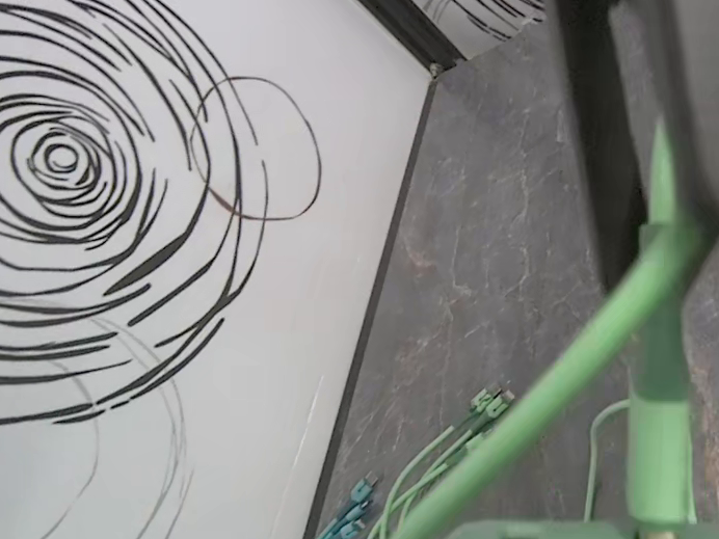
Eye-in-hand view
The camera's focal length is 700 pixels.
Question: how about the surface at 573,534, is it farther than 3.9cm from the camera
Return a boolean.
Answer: True

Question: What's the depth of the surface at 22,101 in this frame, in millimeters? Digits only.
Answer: 561

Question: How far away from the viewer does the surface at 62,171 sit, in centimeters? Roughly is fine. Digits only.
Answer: 57

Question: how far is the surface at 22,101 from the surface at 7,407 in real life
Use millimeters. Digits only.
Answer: 189

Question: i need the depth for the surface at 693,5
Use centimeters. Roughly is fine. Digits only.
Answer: 5

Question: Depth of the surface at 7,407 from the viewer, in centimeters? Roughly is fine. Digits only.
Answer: 52

